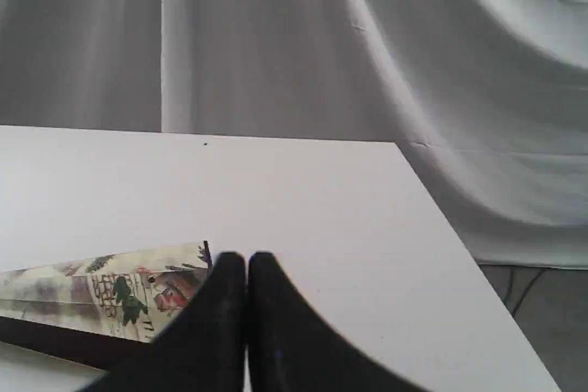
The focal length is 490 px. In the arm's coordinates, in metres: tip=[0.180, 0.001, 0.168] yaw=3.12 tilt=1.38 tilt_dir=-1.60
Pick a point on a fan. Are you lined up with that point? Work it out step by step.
Fan: at (77, 294)
Where the gripper would land if it went straight down: below the picture
Error right in the picture ≈ -0.115 m
Error up in the picture ≈ 0.182 m
Picture right, in the arm's axes = (cos(yaw), sin(yaw)) = (cos(3.12), sin(3.12)) = (-1.000, 0.022)
Picture up, in the arm's axes = (-sin(yaw), cos(yaw)) = (-0.022, -1.000)
Move = error right × picture right + error up × picture up = -0.115 × (-1.000, 0.022) + 0.182 × (-0.022, -1.000) = (0.111, -0.185) m
Goal = tip + move = (0.180, 0.001) + (0.111, -0.185) = (0.291, -0.184) m
Distance to move = √(0.111² + (-0.185)²) = 0.216 m
Lined up (within 0.02 m)? 0.216 ≥ 0.02, so no
